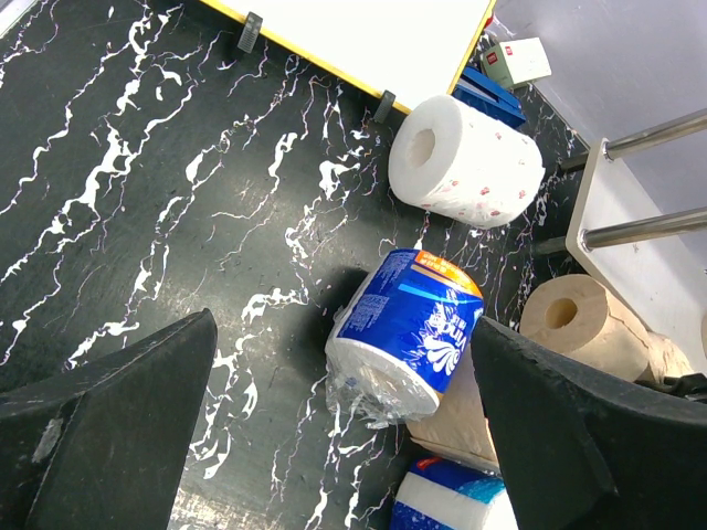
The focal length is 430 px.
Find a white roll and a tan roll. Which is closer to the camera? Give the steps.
White roll: pixel (460, 165), depth ~ 38.5 cm
Tan roll: pixel (572, 317), depth ~ 49.9 cm
Depths: 38.5 < 49.9
Closer: white roll
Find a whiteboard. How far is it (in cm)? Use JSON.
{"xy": [409, 49], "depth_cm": 42.8}
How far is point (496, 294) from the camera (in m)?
0.532
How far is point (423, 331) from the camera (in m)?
0.330
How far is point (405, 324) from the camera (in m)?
0.331
